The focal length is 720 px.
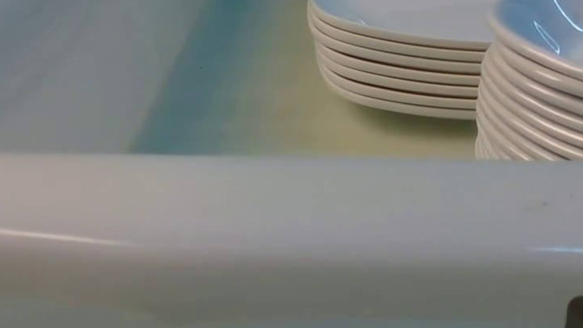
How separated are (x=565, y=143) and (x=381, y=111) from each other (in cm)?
18.2

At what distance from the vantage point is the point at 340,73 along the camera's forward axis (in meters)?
0.389

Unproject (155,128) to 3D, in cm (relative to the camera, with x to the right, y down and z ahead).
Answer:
(-7.8, -2.1, 42.6)

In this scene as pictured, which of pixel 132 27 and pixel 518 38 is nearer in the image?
pixel 518 38

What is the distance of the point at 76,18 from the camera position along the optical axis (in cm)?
34.7

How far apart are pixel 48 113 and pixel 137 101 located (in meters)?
0.102

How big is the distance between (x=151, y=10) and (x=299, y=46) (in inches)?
4.23

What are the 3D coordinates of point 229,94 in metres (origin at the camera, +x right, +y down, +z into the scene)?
(-0.039, -0.044, 0.456)

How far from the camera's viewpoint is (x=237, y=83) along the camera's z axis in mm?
467

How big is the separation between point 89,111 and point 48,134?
44 millimetres

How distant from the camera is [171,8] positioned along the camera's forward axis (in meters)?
0.484

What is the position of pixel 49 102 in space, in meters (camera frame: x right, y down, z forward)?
(-0.104, -0.027, 0.323)

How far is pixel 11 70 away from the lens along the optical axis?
293 mm

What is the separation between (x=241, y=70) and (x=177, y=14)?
0.060 m

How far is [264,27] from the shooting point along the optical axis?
1.746 feet

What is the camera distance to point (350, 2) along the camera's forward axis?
420 millimetres

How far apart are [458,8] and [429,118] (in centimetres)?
7.1

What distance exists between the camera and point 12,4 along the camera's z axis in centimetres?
29.2

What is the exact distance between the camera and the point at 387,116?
0.417 metres
